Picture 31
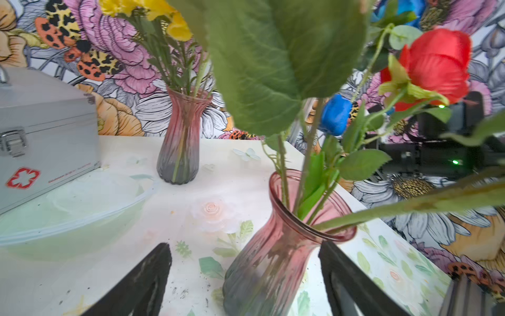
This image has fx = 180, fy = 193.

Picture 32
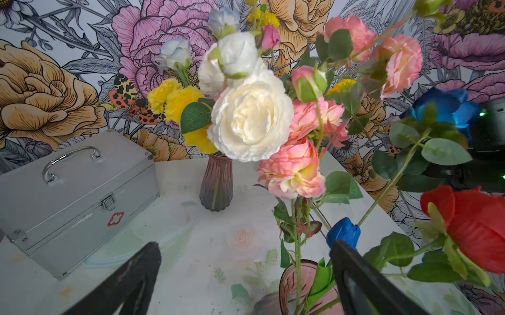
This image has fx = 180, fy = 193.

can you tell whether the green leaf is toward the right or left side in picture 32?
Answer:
right
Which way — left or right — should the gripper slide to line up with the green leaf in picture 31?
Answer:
right
